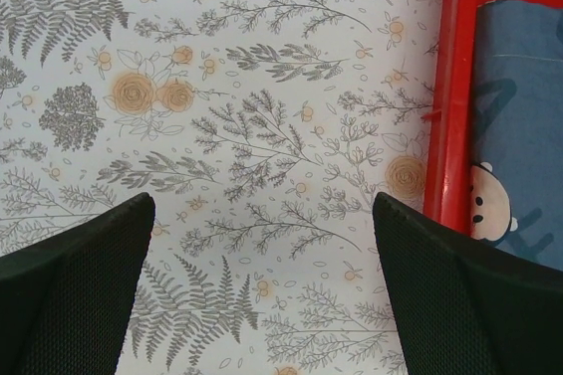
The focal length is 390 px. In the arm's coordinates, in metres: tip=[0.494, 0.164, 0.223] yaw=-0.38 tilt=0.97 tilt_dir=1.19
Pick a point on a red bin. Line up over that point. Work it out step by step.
Red bin: at (450, 87)
Where the gripper would land: (266, 193)
Offset right in the image ≈ 0.136 m
Offset up in the image ≈ 0.078 m
Image right, in the arm's axes = (cos(yaw), sin(yaw)) = (cos(-0.38), sin(-0.38)) = (0.929, -0.371)
Image up, in the arm's axes = (-sin(yaw), cos(yaw)) = (0.371, 0.929)
Move = offset right × image right + offset up × image up = 0.136 × (0.929, -0.371) + 0.078 × (0.371, 0.929) = (0.155, 0.022) m
Target = tip + move = (0.494, 0.164) + (0.155, 0.022) = (0.649, 0.186) m
Length of the move = √(0.155² + 0.022²) = 0.157 m
Already lined up (within 0.02 m)? 0.157 ≥ 0.02, so no
